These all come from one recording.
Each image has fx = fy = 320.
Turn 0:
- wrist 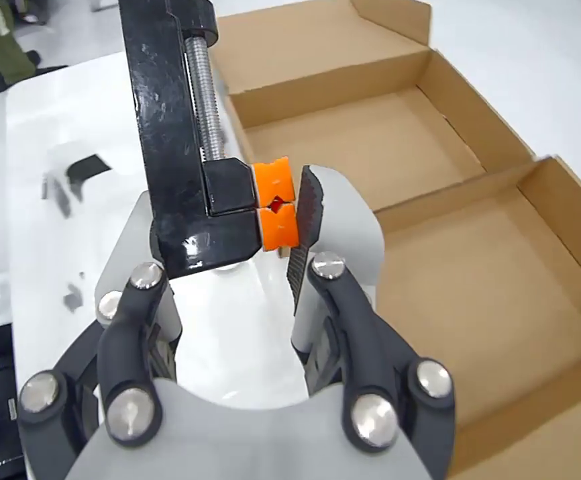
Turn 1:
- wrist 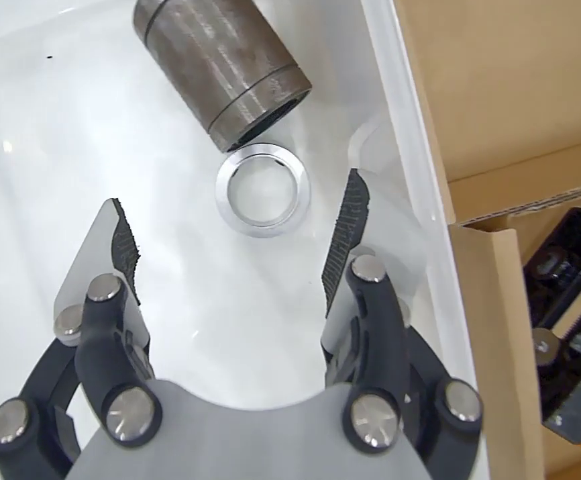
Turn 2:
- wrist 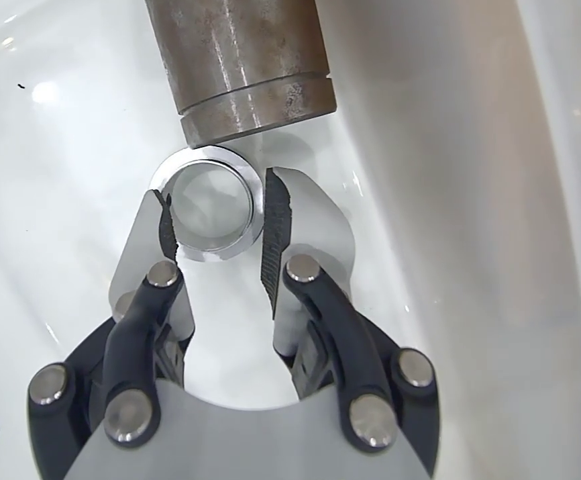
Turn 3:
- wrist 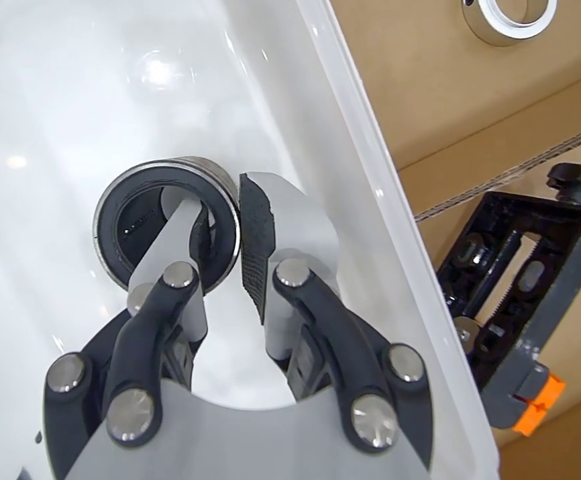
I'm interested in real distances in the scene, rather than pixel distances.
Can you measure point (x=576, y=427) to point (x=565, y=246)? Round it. 17 centimeters
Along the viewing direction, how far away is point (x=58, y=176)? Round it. 16 centimeters
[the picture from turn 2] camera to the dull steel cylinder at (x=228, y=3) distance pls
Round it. 7 centimeters
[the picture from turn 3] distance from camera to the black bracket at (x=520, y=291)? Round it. 15 centimeters
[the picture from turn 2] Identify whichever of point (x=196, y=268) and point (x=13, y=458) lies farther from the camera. point (x=13, y=458)
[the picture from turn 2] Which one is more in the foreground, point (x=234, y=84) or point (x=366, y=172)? point (x=234, y=84)
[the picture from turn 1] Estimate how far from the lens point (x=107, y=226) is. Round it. 10 centimeters
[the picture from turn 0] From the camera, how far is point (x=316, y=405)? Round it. 7 centimeters
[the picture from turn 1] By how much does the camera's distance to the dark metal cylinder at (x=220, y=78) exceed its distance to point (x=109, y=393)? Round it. 5 centimeters
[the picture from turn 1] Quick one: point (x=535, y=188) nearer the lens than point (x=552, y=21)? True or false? true
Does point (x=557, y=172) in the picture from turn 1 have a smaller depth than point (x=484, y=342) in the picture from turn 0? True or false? true
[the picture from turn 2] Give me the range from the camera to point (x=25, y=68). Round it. 11 centimeters
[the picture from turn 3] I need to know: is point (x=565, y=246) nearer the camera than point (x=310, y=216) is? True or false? false
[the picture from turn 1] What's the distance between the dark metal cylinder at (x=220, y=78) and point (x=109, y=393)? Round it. 11 centimeters
